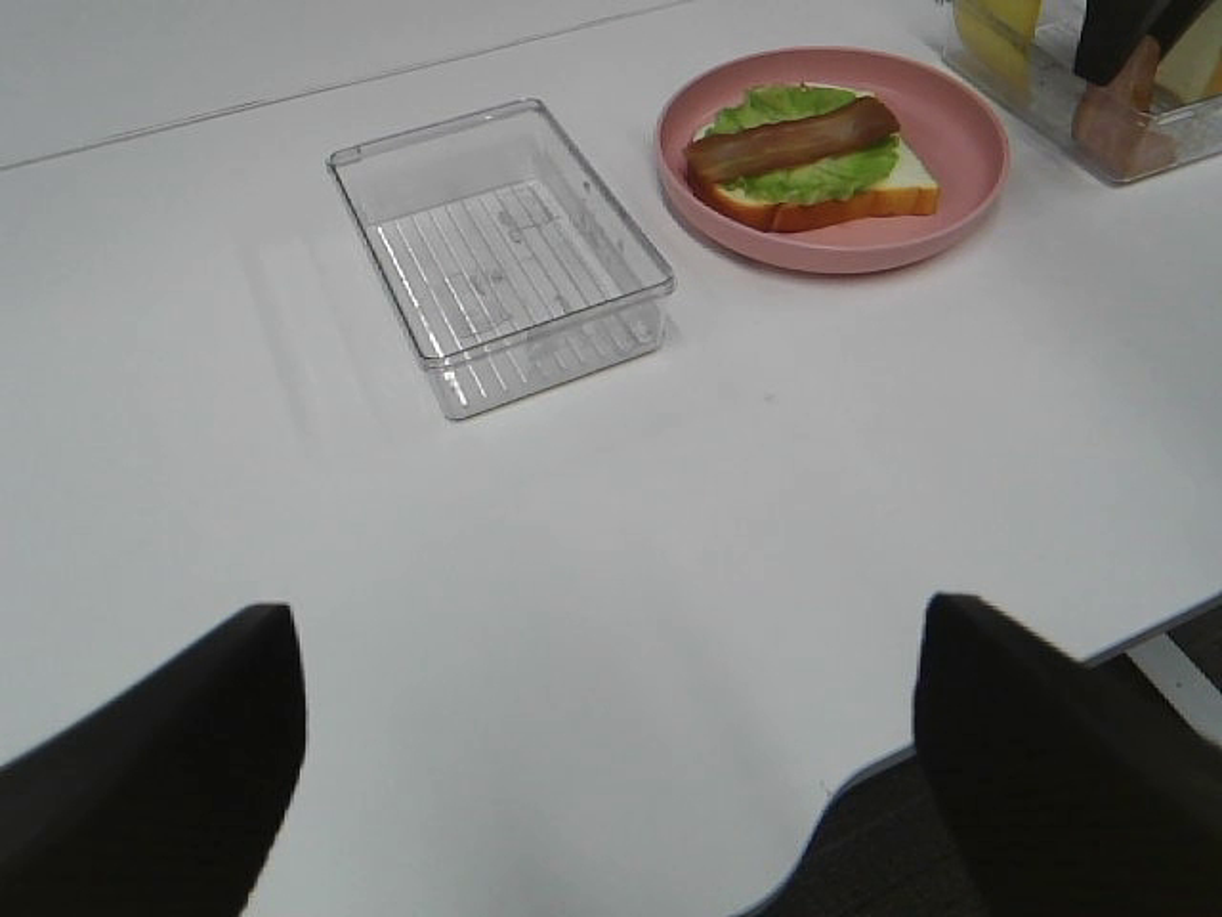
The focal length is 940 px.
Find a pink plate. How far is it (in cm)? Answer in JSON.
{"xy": [951, 128], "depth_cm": 59.5}
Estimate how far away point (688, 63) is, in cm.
69.1
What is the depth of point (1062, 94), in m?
0.593
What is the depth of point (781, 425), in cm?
46.6
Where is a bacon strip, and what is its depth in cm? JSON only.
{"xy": [718, 157], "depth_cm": 56.0}
